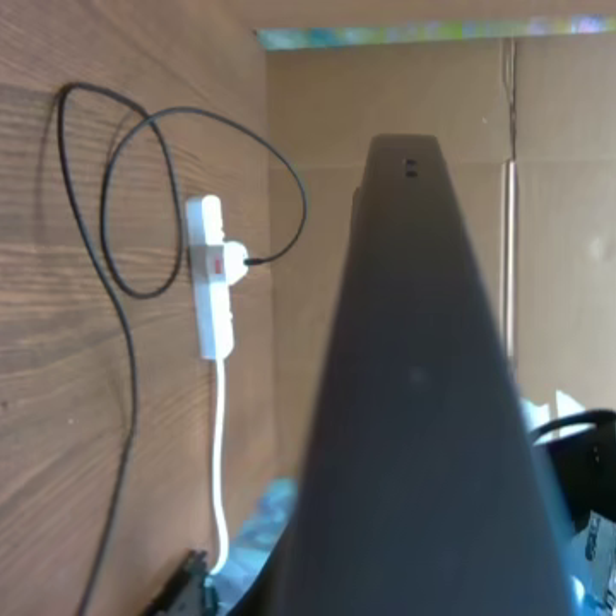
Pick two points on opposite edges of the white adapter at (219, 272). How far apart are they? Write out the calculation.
Physical size ≈ 21.1 cm
Edges: (212, 195), (228, 355)
Size in the image = √((228 - 212)² + (355 - 195)²) = 161 px
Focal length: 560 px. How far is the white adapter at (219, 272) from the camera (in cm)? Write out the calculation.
Depth = focal length × physical size / size in the image = 560 × 21.1 / 161 = 73.4 cm
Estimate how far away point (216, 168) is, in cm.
77.4
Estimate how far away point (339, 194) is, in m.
1.042
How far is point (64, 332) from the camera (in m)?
0.439
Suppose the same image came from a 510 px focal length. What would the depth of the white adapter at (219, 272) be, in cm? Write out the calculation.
Depth = focal length × physical size / size in the image = 510 × 21.1 / 161 = 66.8 cm
